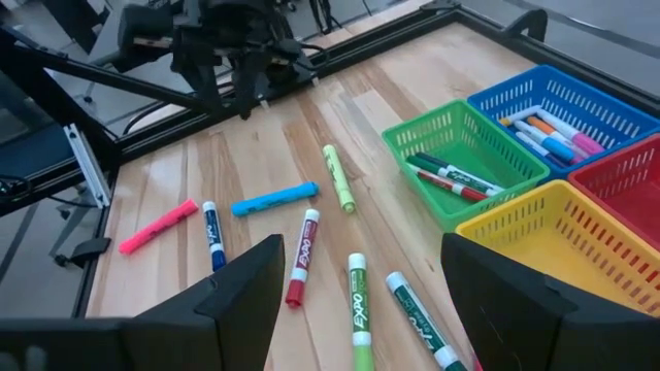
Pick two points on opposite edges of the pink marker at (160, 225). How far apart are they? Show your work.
True size ≈ 11.9 cm
Edge pixels: (119, 252), (194, 204)
Size in the image = √((194 - 119)² + (252 - 204)²) = 89 px
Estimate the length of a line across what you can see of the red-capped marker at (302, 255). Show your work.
True size ≈ 11.7 cm
Edge pixels: (292, 307), (312, 209)
Size in the image = √((312 - 292)² + (307 - 209)²) = 100 px
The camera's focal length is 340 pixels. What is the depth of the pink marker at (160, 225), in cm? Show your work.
Depth = focal length × true size / size in the image = 340 × 11.9 / 89 = 45.5 cm
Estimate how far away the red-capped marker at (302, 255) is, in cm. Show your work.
Depth = focal length × true size / size in the image = 340 × 11.7 / 100 = 39.8 cm
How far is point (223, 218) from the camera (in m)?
0.466
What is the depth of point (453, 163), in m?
0.422
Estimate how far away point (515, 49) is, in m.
0.541
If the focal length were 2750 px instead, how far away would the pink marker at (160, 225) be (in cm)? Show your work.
Depth = focal length × true size / size in the image = 2750 × 11.9 / 89 = 367.7 cm
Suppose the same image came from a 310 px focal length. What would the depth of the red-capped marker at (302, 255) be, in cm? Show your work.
Depth = focal length × true size / size in the image = 310 × 11.7 / 100 = 36.3 cm
